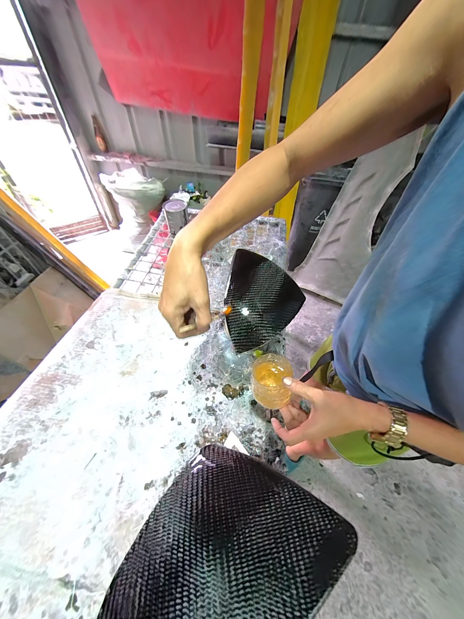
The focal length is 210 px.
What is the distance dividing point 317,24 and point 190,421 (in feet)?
6.038

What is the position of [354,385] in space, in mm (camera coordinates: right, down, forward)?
(259, 159, 436)

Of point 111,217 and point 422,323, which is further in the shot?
point 111,217

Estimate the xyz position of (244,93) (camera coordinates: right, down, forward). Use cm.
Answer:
(7.0, -123.8, 118.8)

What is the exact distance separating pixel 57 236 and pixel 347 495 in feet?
9.468

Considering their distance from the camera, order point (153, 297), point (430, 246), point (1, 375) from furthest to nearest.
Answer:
point (1, 375)
point (153, 297)
point (430, 246)

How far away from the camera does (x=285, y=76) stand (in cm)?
116.7

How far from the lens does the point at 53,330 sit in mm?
1215

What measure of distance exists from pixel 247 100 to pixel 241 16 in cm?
43.1

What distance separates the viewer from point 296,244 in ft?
5.645

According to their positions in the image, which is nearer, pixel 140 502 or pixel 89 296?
pixel 140 502

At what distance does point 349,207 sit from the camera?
135.6 centimetres

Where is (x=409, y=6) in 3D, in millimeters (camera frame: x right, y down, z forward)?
(926, -1585, 1083)

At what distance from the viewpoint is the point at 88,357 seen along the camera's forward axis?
55.8 centimetres

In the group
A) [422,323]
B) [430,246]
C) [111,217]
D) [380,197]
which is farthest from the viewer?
[111,217]

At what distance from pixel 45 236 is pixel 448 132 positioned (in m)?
1.776

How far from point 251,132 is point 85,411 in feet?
5.518

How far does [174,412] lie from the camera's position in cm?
48.8

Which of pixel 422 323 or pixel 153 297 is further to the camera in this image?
pixel 153 297

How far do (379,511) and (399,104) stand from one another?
4.574 ft

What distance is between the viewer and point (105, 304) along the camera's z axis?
668 millimetres

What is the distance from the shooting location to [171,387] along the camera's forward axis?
52.3 centimetres

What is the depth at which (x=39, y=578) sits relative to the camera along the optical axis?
12.84 inches
